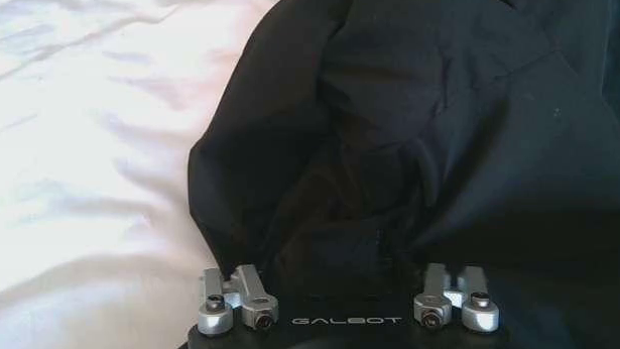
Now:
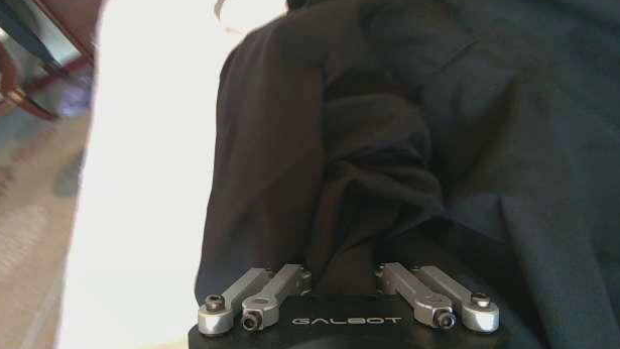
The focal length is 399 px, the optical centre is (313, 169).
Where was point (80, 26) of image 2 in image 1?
out of view
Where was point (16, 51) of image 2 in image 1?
out of view
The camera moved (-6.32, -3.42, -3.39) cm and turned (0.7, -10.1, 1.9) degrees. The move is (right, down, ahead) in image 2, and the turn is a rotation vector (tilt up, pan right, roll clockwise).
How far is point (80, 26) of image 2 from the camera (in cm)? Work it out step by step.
Match in image 1: out of view, so can't triangulate
Estimated depth ≈ 246.2 cm
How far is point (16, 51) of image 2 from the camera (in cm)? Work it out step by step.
Match in image 1: out of view, so can't triangulate
Estimated depth ≈ 219.3 cm
